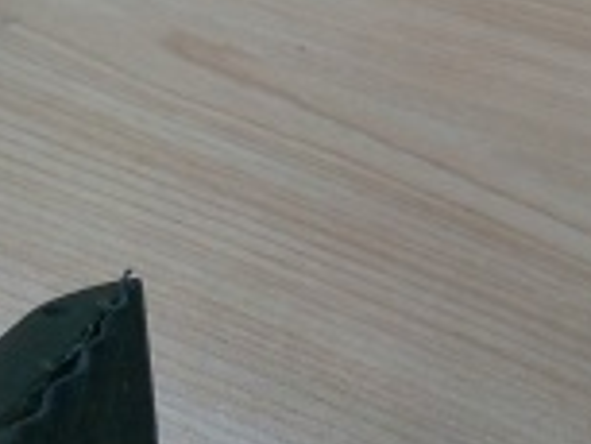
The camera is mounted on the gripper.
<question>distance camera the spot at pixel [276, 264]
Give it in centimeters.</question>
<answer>15.9 cm, roughly.</answer>
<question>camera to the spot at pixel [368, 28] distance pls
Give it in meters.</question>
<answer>About 0.196 m.</answer>
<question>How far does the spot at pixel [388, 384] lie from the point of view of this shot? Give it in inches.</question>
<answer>Roughly 5.7 in.</answer>
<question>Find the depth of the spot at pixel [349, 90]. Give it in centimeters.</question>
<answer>The depth is 18.5 cm.</answer>
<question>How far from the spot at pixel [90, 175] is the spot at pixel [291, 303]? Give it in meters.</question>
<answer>0.049 m or so.</answer>
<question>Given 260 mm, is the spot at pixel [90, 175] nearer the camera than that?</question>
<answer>Yes.</answer>
